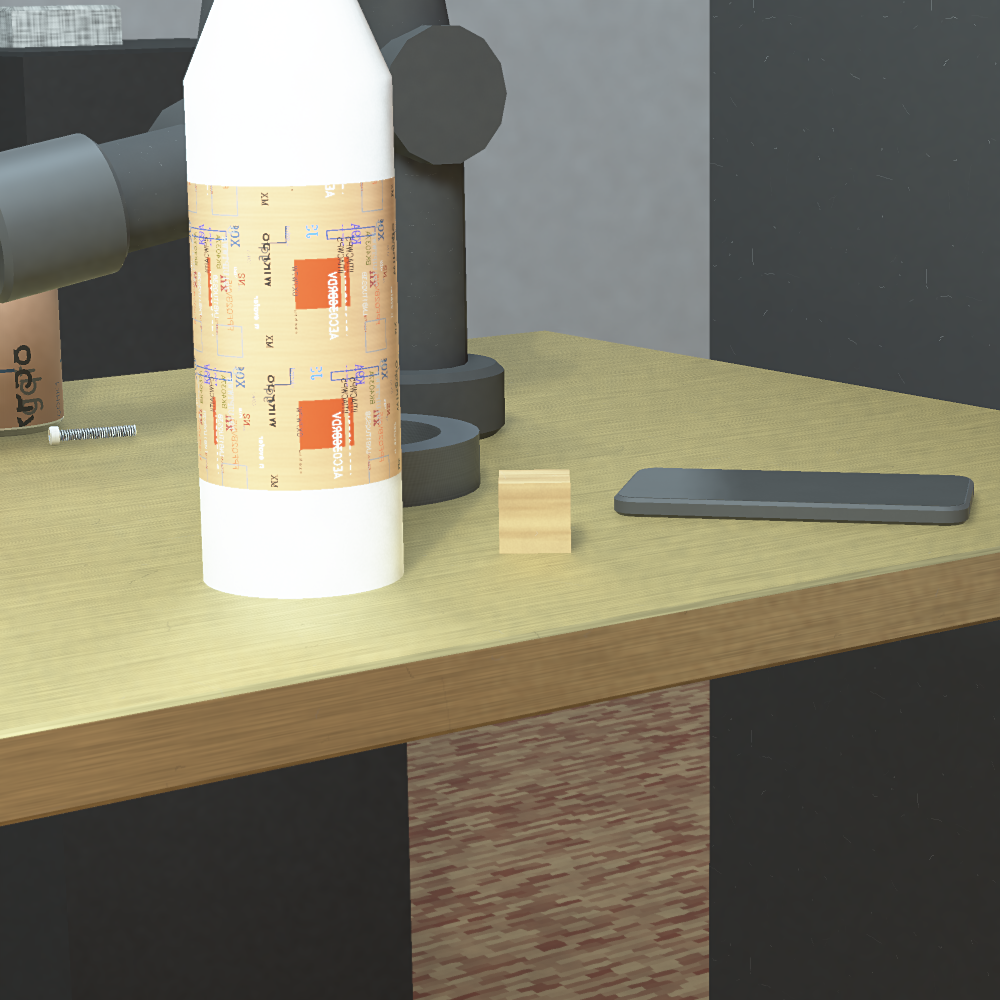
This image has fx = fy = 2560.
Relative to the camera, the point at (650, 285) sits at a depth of 4.621 metres.
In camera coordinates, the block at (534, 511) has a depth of 0.998 metres.
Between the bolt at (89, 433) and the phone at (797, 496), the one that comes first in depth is the phone.
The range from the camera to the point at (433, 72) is 1.209 metres.
